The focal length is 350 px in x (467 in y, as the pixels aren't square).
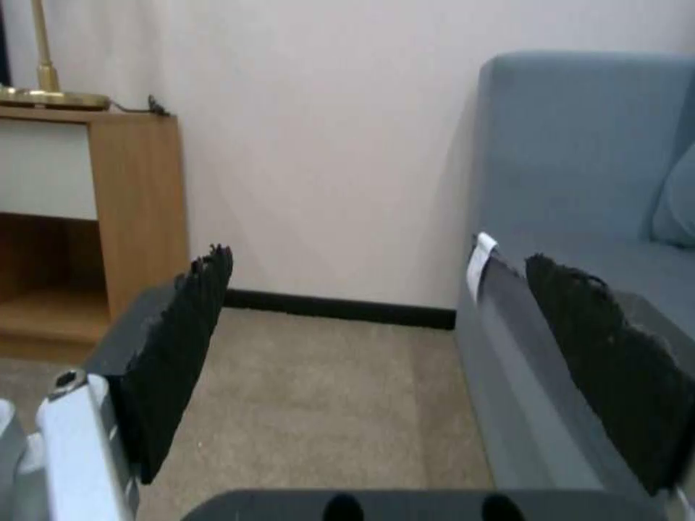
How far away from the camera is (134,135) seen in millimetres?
821

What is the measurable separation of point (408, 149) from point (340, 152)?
19.0 cm

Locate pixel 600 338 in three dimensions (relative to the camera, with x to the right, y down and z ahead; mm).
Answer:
(63, 14, 87)

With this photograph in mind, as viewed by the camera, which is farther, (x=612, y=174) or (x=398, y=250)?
(x=398, y=250)

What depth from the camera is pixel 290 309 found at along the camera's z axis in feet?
3.58

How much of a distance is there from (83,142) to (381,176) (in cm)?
69.2

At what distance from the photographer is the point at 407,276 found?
1.05 m

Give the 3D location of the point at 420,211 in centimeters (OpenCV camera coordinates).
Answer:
(20.9, -10.9, 100.7)

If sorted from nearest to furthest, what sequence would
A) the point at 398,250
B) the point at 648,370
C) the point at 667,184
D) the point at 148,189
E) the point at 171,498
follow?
1. the point at 648,370
2. the point at 171,498
3. the point at 667,184
4. the point at 148,189
5. the point at 398,250

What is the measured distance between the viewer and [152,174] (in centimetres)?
89.4

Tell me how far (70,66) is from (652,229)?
1.53 metres

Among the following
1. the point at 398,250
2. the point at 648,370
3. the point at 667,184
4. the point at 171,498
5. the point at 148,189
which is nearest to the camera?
the point at 648,370

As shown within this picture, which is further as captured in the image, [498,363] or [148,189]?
[148,189]

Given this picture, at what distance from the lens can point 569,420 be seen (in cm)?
35.2

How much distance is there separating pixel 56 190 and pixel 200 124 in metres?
0.39

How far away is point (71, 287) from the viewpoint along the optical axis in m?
1.00

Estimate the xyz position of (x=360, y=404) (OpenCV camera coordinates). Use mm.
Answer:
(29, 237, 779)

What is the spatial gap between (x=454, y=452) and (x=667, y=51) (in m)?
0.90

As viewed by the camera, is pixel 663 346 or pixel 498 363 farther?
pixel 498 363

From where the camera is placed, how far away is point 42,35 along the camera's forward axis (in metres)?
0.81

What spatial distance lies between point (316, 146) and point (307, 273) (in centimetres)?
28.4

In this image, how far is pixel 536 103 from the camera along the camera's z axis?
0.78 m

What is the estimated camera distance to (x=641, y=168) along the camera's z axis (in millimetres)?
754
